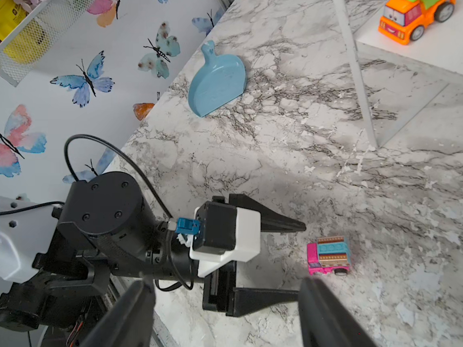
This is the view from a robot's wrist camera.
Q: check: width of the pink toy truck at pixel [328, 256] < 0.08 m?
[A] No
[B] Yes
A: B
